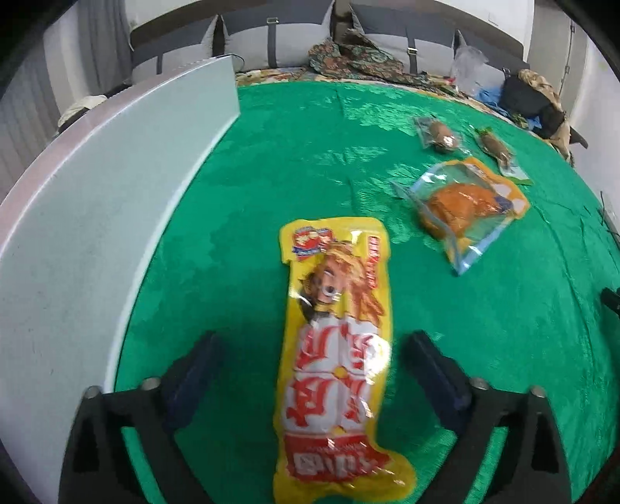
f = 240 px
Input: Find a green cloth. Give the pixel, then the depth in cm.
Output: x=271, y=163, 20.1 centimetres
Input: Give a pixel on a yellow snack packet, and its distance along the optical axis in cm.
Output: x=337, y=357, 9.2 centimetres
